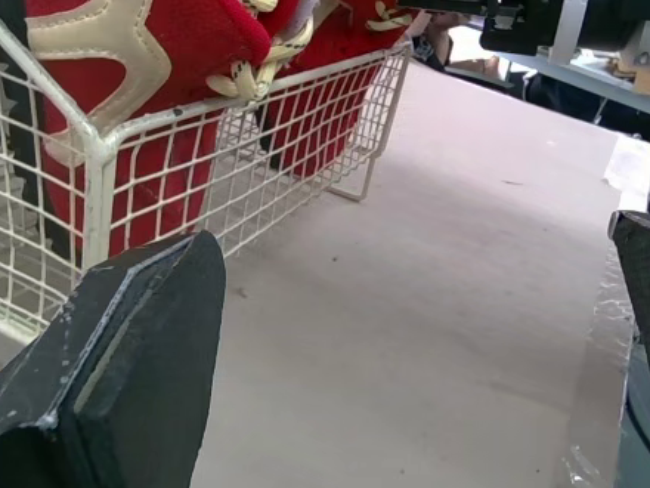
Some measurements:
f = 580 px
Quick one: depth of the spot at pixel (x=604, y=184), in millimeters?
529 mm.
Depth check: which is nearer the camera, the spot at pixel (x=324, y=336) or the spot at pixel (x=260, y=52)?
The spot at pixel (x=260, y=52).
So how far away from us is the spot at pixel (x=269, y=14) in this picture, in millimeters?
169 mm.
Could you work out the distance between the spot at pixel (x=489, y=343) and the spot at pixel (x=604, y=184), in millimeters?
325 mm.
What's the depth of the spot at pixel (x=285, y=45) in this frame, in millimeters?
178 mm.
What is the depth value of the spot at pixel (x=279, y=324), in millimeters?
264 mm.
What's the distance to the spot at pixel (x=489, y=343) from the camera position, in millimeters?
282 mm.
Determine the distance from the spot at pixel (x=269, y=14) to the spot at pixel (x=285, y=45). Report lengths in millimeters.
12 mm.
